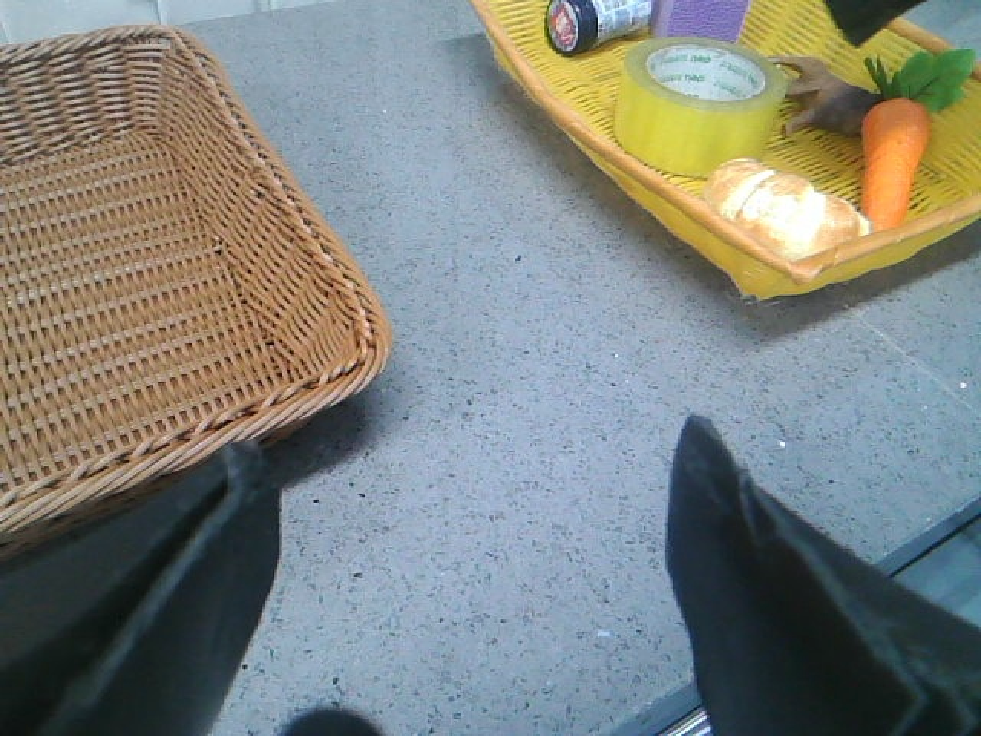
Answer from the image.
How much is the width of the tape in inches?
4.2 inches
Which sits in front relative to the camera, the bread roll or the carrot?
the bread roll
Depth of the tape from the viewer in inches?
19.1 inches
